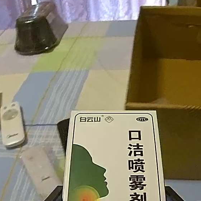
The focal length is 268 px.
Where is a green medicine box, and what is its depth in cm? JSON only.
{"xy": [113, 185], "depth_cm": 12.7}
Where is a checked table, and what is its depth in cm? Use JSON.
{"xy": [57, 66], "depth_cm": 60.3}
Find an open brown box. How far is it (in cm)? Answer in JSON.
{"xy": [200, 127], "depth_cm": 28.7}
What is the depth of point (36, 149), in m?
0.405
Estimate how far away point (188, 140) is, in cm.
30.2
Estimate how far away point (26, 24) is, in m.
0.626
